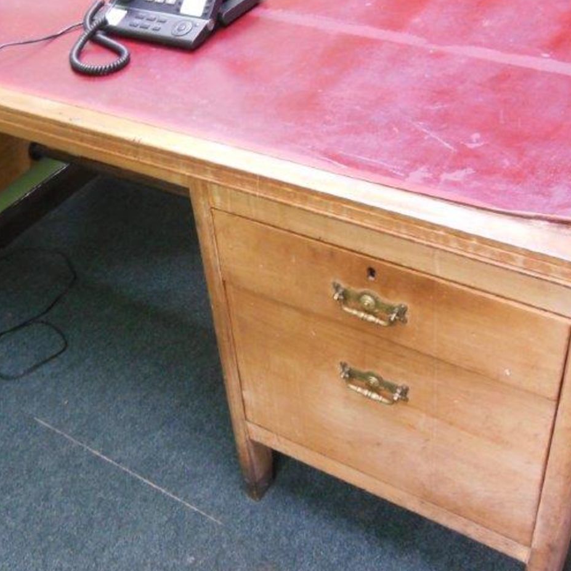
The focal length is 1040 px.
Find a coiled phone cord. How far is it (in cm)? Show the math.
Location: (99, 39)
Opposite edges: (93, 2), (101, 76)
Apparent size = √((101 − 93)² + (76 − 2)²) = 74 px
Real size ≈ 10.6 cm
Distance = focal length × real size / apparent size = 1040 × 10.6 / 74 = 149.0 cm
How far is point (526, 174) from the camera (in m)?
1.124
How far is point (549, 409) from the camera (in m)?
1.172
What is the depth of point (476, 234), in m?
1.070
